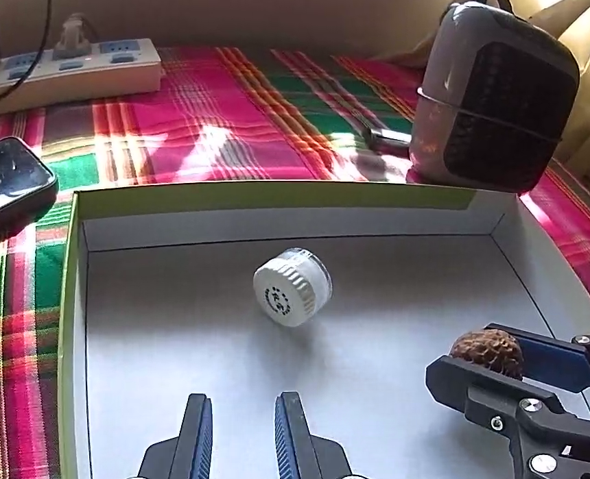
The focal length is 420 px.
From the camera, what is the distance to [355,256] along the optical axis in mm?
209

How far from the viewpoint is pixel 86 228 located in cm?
16.4

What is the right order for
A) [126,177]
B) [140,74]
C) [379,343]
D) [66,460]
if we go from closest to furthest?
[66,460]
[379,343]
[126,177]
[140,74]

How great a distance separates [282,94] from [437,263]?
0.208m

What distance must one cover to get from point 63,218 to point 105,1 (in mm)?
318

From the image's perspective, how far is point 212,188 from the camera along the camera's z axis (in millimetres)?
177

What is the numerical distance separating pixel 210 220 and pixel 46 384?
0.325 ft

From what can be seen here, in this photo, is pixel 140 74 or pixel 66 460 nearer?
pixel 66 460

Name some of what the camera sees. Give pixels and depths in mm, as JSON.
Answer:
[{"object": "small white ribbed-cap jar", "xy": [293, 287], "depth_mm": 152}, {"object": "white power strip", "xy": [16, 90], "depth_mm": 253}]

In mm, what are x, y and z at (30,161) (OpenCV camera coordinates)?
(-145, -49, 201)

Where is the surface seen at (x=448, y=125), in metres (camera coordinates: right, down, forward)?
(0.099, -0.075, 0.253)

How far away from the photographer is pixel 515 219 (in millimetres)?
236

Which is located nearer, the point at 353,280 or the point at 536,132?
the point at 353,280

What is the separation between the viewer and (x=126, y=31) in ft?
1.314

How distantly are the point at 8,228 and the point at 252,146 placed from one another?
15.8 cm

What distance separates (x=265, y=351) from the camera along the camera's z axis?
15.9cm

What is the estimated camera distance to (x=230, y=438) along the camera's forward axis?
0.130 metres

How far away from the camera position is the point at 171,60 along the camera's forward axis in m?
0.370
